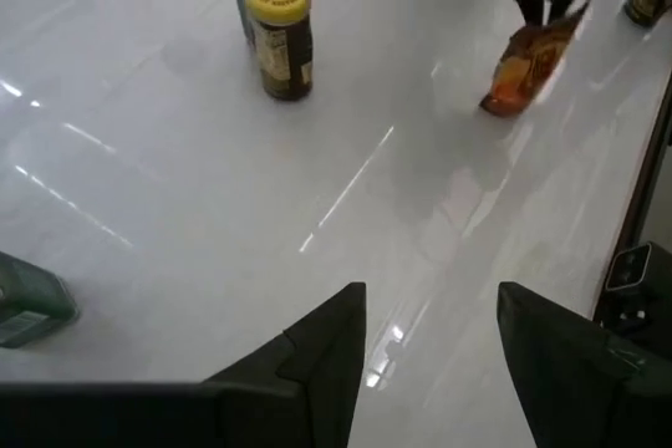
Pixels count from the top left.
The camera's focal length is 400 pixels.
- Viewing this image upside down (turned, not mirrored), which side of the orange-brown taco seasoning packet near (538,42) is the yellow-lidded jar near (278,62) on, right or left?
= right
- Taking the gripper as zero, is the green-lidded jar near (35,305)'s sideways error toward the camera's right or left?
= left
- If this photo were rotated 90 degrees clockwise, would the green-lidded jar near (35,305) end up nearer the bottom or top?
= top
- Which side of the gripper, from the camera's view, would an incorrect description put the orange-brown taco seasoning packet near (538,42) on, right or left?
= left
